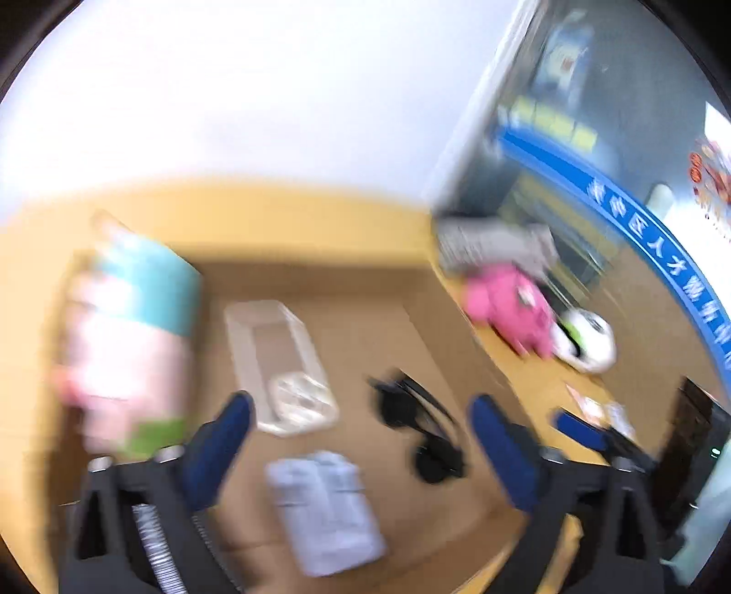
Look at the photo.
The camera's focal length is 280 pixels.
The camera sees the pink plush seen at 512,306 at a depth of 44.7 centimeters.
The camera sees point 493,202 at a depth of 85.2 centimeters.
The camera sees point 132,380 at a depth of 14.4 centimeters.
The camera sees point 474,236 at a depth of 57.4 centimeters.
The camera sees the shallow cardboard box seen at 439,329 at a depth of 36.9 centimeters.
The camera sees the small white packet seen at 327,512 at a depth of 18.0 centimeters.
